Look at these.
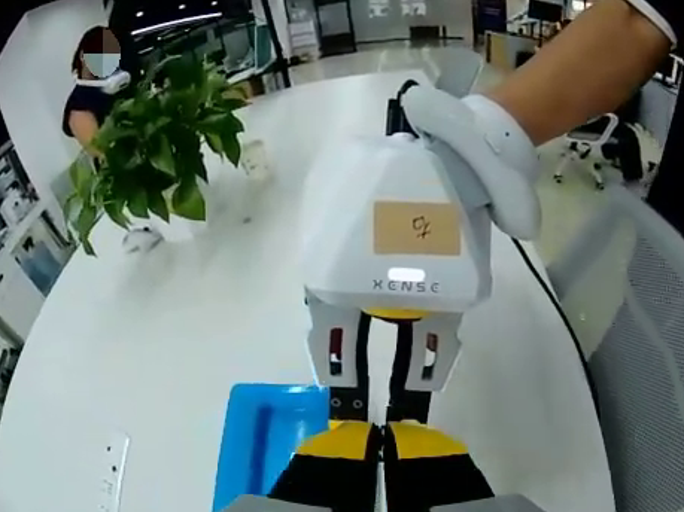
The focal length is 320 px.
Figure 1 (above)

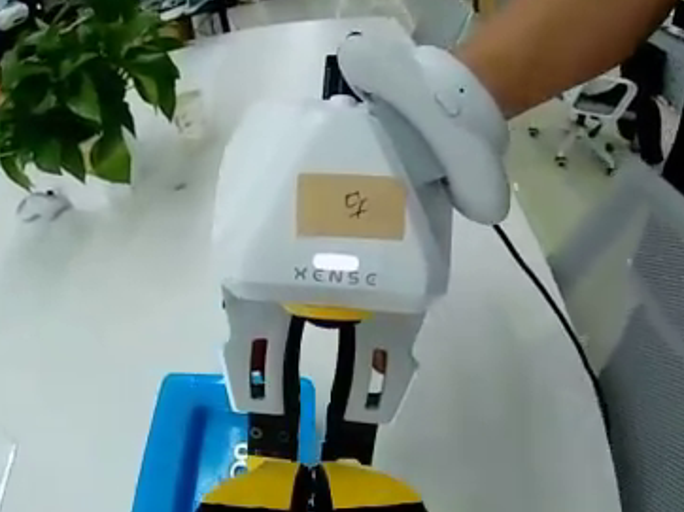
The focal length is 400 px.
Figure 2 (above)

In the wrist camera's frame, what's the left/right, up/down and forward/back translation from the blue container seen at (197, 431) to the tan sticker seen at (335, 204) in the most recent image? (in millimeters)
100 millimeters to the right, 143 millimeters up, 222 millimeters back.

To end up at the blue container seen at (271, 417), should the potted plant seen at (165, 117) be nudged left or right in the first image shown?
Right.

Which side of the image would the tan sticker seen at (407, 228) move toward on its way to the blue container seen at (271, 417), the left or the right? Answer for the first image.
Left.

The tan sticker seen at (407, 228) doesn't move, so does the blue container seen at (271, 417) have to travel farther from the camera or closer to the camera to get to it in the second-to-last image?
Closer.

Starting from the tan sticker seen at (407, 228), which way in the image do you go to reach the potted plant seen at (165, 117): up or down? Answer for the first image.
Up.

